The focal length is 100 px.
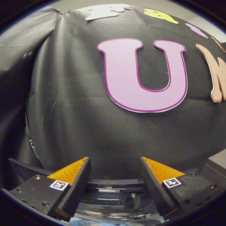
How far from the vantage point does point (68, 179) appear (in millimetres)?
76

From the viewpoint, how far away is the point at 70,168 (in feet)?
0.341

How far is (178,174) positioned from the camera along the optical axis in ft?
0.241

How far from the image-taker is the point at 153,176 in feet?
0.271

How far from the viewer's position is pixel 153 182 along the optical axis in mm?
72

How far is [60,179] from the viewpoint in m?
0.072

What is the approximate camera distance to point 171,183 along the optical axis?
56 millimetres

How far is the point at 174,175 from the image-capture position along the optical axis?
0.248 feet
